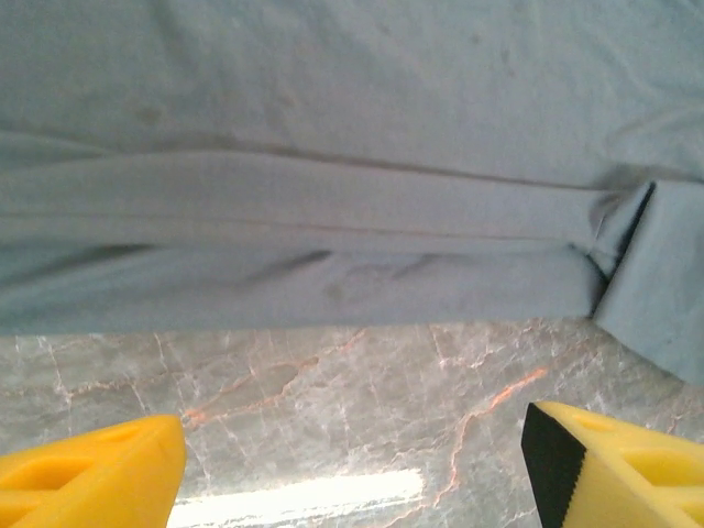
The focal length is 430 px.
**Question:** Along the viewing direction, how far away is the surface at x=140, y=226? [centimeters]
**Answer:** 21.2

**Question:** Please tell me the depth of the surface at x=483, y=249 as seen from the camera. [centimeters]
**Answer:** 29.4

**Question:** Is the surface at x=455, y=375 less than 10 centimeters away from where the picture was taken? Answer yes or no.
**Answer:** No

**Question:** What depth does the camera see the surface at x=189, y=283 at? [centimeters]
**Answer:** 22.0

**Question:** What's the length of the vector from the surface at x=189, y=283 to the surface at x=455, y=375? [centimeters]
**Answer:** 17.3

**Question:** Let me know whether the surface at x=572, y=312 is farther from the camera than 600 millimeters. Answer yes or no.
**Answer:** No

